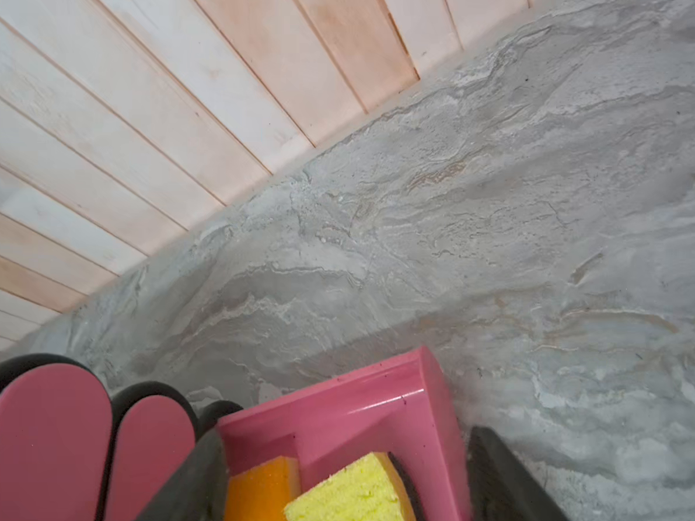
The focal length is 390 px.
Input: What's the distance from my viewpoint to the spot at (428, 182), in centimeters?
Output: About 32.4 cm
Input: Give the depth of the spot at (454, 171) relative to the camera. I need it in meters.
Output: About 0.316 m
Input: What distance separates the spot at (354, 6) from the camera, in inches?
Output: About 13.5 in
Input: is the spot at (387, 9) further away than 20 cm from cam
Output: Yes
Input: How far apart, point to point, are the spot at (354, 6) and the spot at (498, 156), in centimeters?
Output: About 18.6 cm
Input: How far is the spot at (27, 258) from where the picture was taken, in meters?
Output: About 0.543 m
